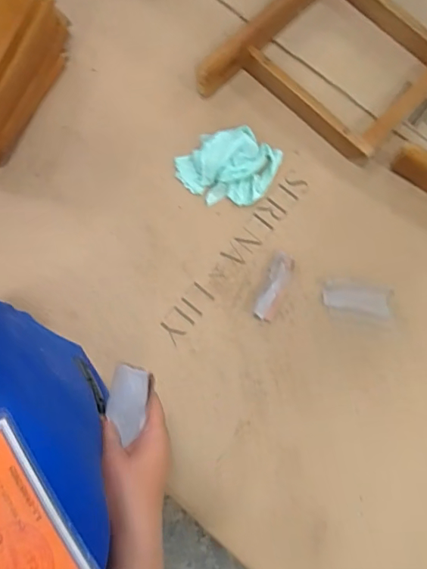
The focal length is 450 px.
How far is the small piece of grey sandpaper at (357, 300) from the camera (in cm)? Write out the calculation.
Edges: (321, 293), (390, 305)
Actual span ~ 11.8 cm
Span in pixels = sqrt((390 - 321)**2 + (305 - 293)**2) = 70 px
Distance from the camera = focal length * actual span / span in pixels = 450 * 11.8 / 70 = 75.9 cm
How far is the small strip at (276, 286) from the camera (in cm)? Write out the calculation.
Edges: (286, 254), (261, 320)
Actual span ~ 11.9 cm
Span in pixels = sqrt((286 - 261)**2 + (320 - 254)**2) = 71 px
Distance from the camera = focal length * actual span / span in pixels = 450 * 11.9 / 71 = 75.4 cm
